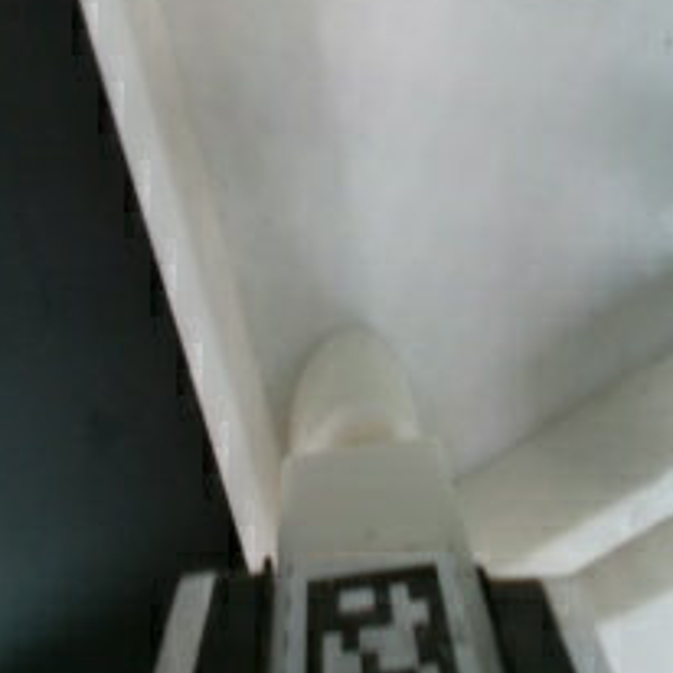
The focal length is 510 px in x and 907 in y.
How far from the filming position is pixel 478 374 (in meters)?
0.136

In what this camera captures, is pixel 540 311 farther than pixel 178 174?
Yes

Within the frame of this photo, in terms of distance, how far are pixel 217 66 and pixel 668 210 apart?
4.41 inches

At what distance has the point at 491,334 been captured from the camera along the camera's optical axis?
0.134 m

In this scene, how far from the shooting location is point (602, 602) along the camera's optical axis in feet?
0.402

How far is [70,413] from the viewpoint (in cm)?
13.6

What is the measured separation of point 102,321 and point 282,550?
0.264ft

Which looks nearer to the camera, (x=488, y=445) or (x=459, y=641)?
(x=459, y=641)

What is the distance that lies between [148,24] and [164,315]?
0.139ft

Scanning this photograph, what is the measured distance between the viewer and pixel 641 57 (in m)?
0.122

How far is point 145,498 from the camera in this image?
142mm

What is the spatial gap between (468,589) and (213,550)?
0.318 feet

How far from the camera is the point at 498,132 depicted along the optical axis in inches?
4.86

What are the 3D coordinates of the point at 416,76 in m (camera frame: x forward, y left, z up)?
(0.120, -0.019, 0.034)

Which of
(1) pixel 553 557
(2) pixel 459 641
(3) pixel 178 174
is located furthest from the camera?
(1) pixel 553 557

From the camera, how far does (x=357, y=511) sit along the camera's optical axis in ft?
0.246

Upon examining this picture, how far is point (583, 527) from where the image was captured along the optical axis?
123 mm

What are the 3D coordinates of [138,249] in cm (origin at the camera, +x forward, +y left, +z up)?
(12.7, 4.9, 1.2)

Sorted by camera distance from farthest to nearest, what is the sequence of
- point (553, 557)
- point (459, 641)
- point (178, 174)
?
point (553, 557), point (178, 174), point (459, 641)

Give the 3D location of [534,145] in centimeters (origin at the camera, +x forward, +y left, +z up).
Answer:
(12.5, -4.8, 2.6)

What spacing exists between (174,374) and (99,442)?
0.023m

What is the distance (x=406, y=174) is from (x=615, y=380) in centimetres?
6.6
